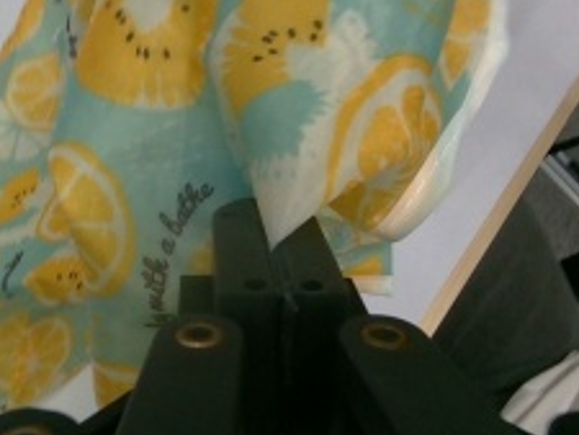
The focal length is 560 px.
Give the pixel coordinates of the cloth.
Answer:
[202, 122]

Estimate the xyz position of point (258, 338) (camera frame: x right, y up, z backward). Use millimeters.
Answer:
(-5, -18, -82)

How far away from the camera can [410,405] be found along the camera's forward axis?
6.2 centimetres

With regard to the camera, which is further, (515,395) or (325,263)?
(515,395)

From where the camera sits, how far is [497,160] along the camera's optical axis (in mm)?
488

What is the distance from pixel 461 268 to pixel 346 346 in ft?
1.302

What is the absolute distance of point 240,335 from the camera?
7.2 cm

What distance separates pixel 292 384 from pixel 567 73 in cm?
55.9

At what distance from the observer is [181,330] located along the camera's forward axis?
72 millimetres

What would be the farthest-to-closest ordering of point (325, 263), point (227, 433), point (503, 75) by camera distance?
1. point (503, 75)
2. point (325, 263)
3. point (227, 433)

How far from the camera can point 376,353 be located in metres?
0.070

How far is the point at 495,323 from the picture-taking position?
0.568 meters

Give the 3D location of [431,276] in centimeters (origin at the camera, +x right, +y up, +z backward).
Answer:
(10.1, -4.3, -42.7)

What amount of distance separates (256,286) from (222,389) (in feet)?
0.078

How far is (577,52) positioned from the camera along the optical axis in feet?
1.868

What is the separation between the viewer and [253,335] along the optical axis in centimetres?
8.1

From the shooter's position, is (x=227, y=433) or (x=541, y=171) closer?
(x=227, y=433)
